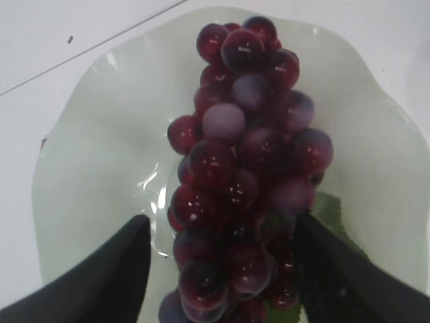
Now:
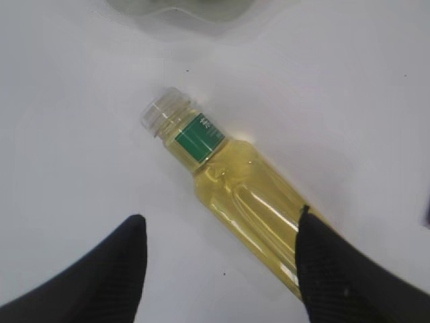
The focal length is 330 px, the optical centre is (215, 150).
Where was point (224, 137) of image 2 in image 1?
out of view
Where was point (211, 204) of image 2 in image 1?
out of view
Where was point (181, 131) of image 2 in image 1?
out of view
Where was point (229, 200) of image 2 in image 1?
out of view
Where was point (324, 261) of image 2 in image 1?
on the gripper
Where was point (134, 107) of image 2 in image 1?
out of view
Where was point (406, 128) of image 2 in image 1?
out of view
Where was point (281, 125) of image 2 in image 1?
out of view
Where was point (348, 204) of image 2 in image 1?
out of view
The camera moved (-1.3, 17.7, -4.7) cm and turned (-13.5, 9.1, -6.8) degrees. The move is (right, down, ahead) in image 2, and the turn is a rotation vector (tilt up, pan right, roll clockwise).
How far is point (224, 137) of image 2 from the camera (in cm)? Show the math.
In image 1: out of view, so can't triangulate
Depth ≈ 26.2 cm
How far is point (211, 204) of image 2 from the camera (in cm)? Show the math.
In image 1: out of view, so can't triangulate
Depth ≈ 25.4 cm
